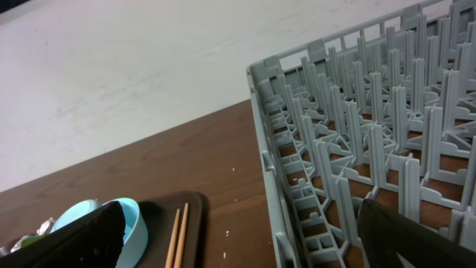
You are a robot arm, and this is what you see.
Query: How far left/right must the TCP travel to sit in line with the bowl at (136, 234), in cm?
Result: 12.4 cm left
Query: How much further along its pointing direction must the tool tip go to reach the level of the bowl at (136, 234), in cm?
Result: 14.6 cm
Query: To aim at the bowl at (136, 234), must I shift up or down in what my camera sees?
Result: Down
